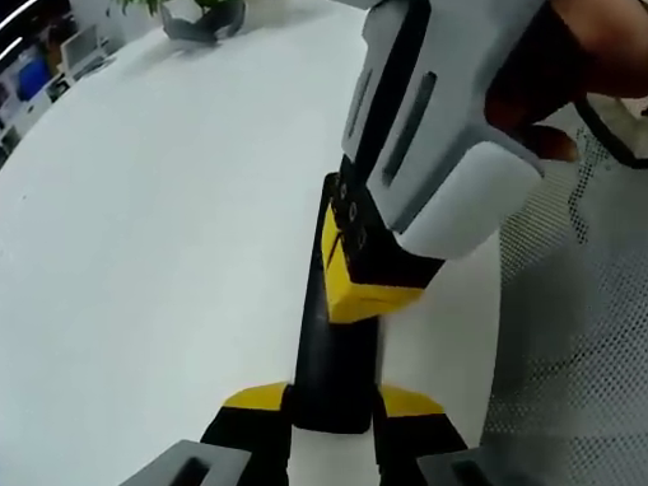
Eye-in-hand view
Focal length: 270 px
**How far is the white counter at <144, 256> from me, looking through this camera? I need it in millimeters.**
It's about 162 mm away.

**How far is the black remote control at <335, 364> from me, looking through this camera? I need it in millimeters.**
It's about 112 mm away.

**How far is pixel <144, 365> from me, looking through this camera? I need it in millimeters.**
It's about 125 mm away.

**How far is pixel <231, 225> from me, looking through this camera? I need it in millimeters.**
It's about 172 mm away.

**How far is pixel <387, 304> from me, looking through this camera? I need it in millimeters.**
It's about 93 mm away.

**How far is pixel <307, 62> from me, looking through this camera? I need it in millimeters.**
It's about 299 mm away.

